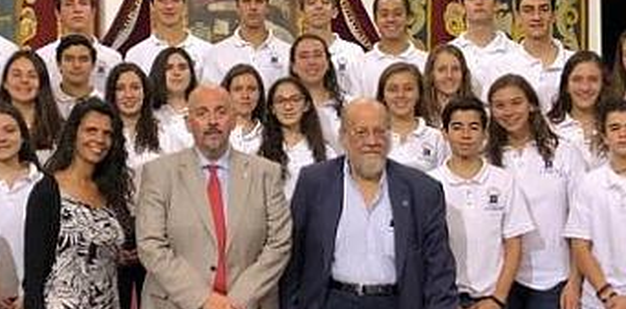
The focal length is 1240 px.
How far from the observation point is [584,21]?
9695mm

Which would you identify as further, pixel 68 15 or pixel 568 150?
pixel 68 15

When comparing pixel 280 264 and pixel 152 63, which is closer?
pixel 280 264

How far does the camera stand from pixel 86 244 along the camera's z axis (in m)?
4.00

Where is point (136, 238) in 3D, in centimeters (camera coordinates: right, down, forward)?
(-59, 28, 409)

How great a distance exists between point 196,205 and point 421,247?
741 mm

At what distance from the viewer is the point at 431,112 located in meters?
4.98

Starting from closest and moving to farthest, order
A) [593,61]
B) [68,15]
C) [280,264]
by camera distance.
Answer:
1. [280,264]
2. [593,61]
3. [68,15]

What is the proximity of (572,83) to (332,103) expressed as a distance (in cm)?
102

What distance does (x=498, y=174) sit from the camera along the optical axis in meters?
4.36

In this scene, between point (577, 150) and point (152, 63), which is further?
point (152, 63)

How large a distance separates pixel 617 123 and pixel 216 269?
1.46m

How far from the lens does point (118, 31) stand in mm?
8714

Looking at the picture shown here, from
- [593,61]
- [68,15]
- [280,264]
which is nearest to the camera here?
[280,264]

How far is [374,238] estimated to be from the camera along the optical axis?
4.02 m

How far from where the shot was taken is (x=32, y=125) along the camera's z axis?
4850 mm

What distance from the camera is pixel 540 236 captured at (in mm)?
4438

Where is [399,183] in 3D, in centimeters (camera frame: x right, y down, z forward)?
(28, 10, 404)

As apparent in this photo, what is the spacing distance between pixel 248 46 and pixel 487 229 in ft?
6.23

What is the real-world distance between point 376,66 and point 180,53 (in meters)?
0.98

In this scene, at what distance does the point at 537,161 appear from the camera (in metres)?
4.53

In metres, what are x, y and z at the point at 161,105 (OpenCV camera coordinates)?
(-0.64, -0.21, 5.24)

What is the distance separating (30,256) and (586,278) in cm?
190
